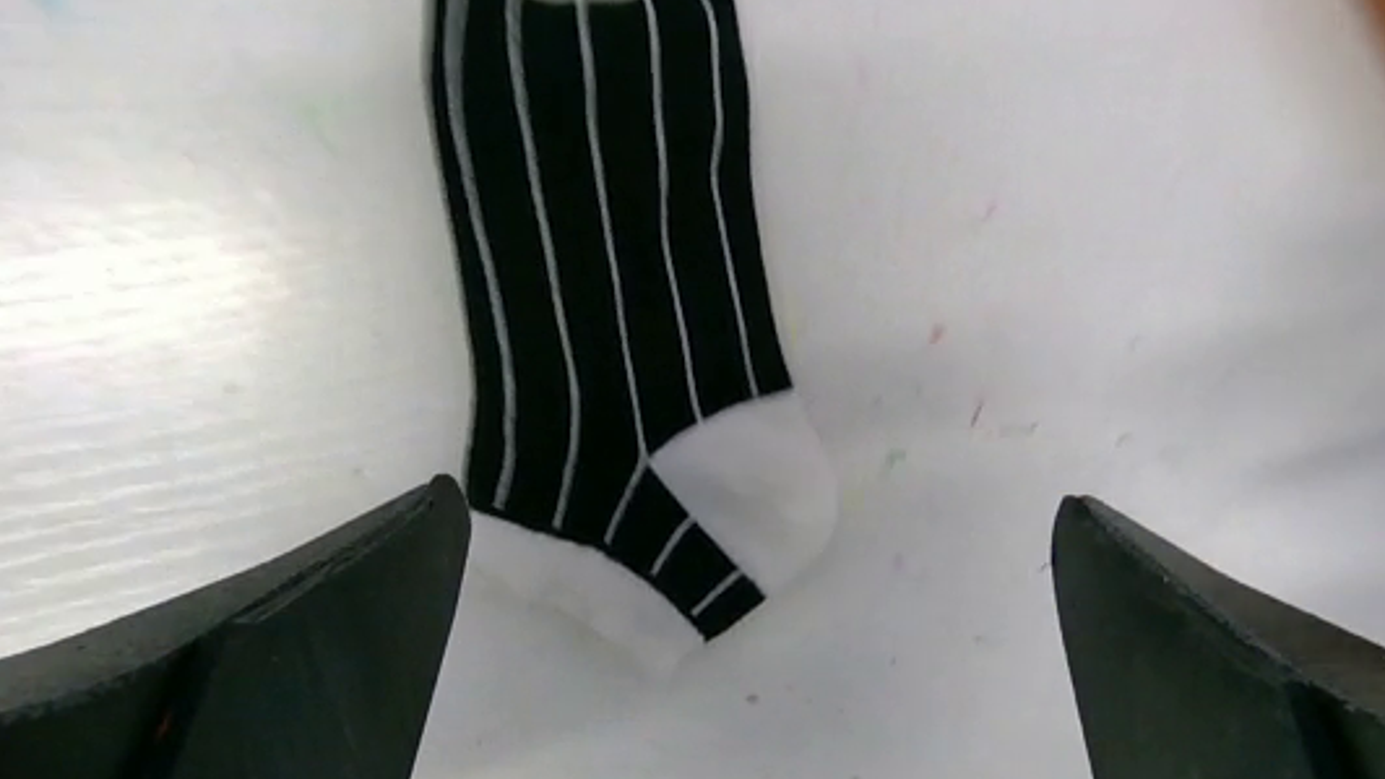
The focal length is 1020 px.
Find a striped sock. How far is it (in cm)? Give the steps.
Location: (597, 256)
Endpoints: (465, 301), (763, 273)
Size in the image = sqrt((763 - 465)**2 + (301 - 273)**2) = 299 px
True size ~ 7.8 cm
Depth = focal length * true size / size in the image = 1020 * 7.8 / 299 = 26.6 cm
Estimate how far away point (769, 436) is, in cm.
28.3
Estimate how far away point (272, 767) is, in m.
0.096
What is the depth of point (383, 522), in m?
0.125
